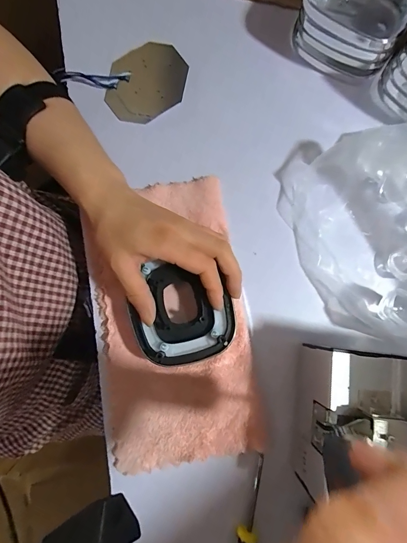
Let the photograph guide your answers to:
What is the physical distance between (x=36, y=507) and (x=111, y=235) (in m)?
0.542

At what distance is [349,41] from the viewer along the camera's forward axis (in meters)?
0.335

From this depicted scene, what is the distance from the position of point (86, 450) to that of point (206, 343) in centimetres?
48.8

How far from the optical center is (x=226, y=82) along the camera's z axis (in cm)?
47.7

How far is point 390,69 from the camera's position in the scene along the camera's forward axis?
0.352 meters

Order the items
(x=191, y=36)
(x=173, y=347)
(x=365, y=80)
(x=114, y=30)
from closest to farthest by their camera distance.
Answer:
1. (x=173, y=347)
2. (x=365, y=80)
3. (x=191, y=36)
4. (x=114, y=30)

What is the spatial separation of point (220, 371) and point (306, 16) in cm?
39.0

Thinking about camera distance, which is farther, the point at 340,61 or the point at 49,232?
the point at 340,61

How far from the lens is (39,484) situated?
0.573 metres

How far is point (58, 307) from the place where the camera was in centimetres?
32.8

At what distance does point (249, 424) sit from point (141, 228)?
0.218 metres

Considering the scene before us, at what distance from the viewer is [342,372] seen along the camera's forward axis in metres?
0.259

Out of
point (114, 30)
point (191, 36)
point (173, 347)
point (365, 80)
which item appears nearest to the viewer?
point (173, 347)

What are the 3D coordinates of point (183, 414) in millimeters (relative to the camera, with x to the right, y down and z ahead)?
(-20, 145, 321)

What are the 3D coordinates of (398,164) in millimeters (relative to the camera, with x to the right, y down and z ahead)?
(217, -119, 353)

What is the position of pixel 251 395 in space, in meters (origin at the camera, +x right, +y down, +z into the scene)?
(0.048, 0.126, 0.322)

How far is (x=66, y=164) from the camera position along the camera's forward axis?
29.6 centimetres

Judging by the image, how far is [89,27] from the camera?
541 millimetres

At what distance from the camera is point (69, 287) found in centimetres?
34.0

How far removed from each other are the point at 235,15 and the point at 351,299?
382 millimetres

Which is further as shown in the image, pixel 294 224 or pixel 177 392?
pixel 294 224

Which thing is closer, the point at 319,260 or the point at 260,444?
the point at 260,444

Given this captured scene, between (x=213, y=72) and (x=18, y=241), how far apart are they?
0.381 metres
